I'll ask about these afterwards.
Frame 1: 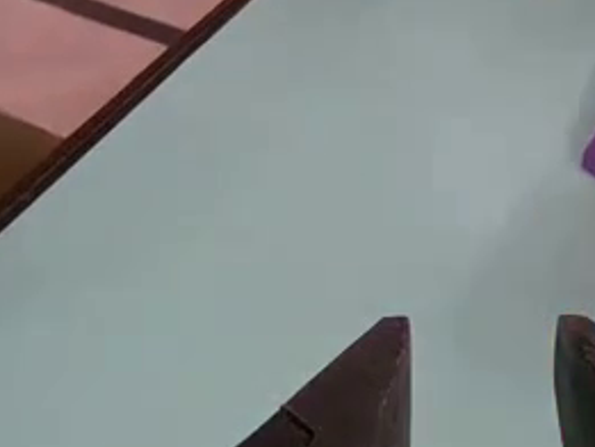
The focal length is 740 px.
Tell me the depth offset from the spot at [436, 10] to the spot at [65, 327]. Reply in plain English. Approximately -5.1 inches.
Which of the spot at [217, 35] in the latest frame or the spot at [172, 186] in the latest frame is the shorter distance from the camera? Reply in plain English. I'd say the spot at [172, 186] in the latest frame.
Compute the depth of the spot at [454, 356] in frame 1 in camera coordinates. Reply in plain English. The camera is 12.6 inches from the spot at [454, 356] in frame 1.
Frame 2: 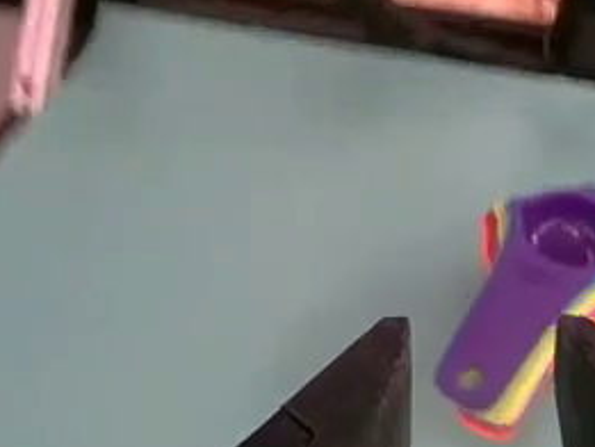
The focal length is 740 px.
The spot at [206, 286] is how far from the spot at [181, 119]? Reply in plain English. It comes to 5.7 inches.
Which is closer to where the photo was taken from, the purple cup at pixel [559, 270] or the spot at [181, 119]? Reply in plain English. Looks like the purple cup at pixel [559, 270].
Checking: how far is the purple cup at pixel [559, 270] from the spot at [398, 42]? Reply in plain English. Around 10.9 inches, point to point.
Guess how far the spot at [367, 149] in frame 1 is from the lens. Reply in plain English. 15.9 inches from the camera.
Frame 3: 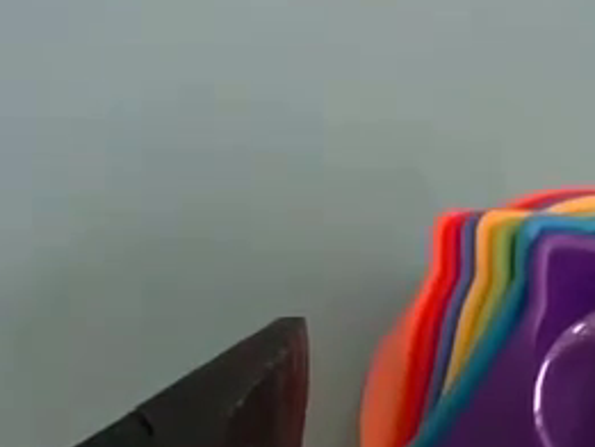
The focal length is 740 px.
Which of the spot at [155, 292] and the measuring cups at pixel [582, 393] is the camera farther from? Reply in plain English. Looks like the spot at [155, 292].
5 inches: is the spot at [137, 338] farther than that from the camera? Yes.
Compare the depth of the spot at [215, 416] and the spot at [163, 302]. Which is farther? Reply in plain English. That would be the spot at [163, 302].
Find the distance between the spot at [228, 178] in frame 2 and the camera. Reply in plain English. I'd estimate 18.6 inches.
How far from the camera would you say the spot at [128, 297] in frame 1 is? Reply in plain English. It's roughly 14.0 inches from the lens.
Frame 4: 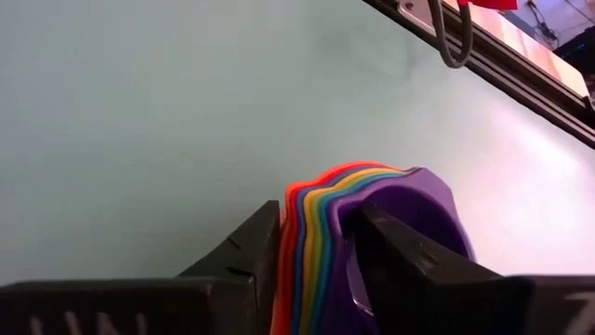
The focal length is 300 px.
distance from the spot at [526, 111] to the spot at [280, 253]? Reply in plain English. roughly 11.8 inches
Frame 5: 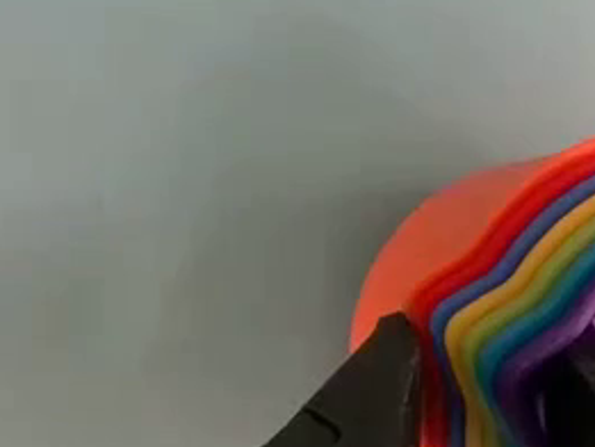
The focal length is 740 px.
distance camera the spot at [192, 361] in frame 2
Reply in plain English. About 15.0 inches.
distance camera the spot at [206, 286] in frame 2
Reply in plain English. I'd estimate 16.3 inches.
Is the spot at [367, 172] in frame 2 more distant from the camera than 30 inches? No.
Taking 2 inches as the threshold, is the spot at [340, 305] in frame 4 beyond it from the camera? Yes.
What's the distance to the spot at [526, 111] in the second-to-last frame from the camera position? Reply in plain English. The depth is 11.1 inches.
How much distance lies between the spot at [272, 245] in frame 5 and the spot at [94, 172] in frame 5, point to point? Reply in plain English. The distance is about 1.5 inches.
